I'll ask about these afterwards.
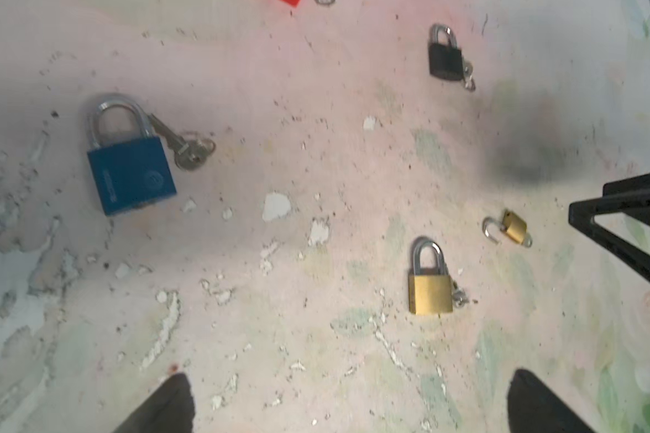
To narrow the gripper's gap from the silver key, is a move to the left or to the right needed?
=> left
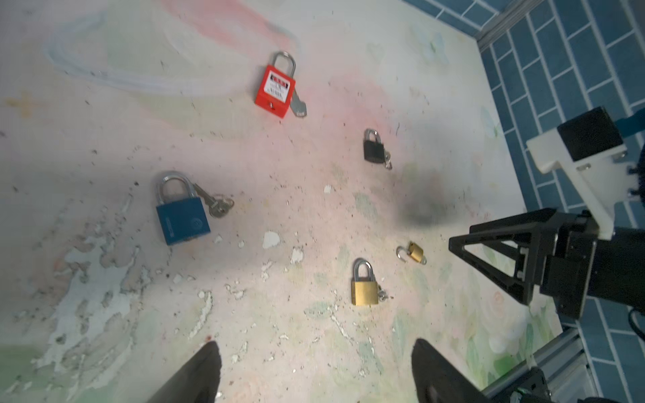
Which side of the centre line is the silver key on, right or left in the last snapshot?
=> left
